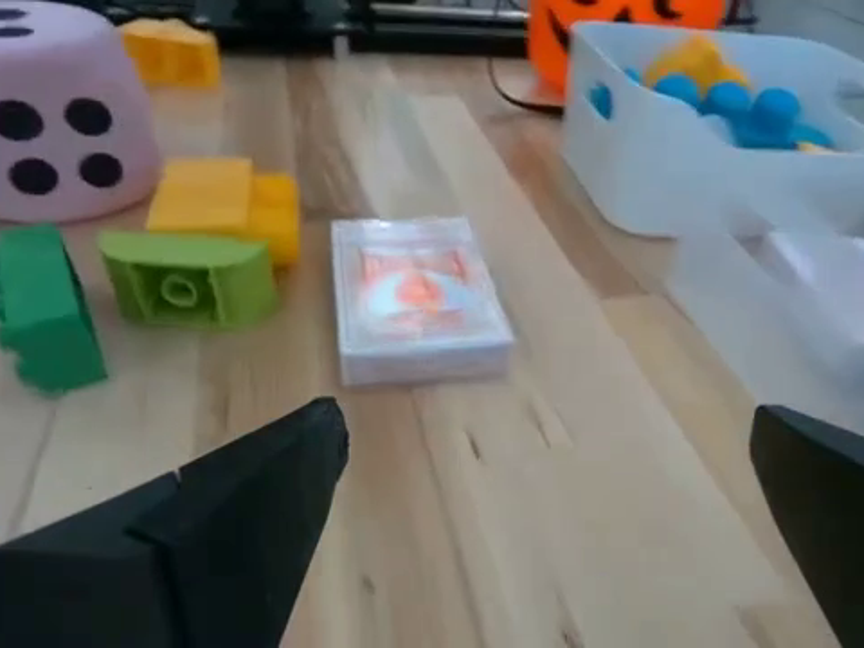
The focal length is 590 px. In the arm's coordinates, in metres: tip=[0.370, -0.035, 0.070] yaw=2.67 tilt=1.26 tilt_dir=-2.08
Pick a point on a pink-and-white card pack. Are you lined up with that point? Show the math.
Pink-and-white card pack: pixel (420, 296)
Spot straight below the gripper: (501, 631)
Error right in the image ≈ -0.035 m
Error up in the image ≈ 0.122 m
Image right, in the arm's axes = (cos(yaw), sin(yaw)) = (cos(2.67), sin(2.67)) = (-0.891, 0.454)
Image up, in the arm's axes = (-sin(yaw), cos(yaw)) = (-0.454, -0.891)
Move = error right * image right + error up * image up = -0.035 * (-0.891, 0.454) + 0.122 * (-0.454, -0.891) = (-0.024, -0.125) m
Goal = tip + move = (0.370, -0.035) + (-0.024, -0.125) = (0.346, -0.160) m
Length of the move = sqrt((-0.024)^2 + (-0.125)^2) = 0.127 m
Lined up (within 0.02 m)? 0.127 >= 0.02, so no
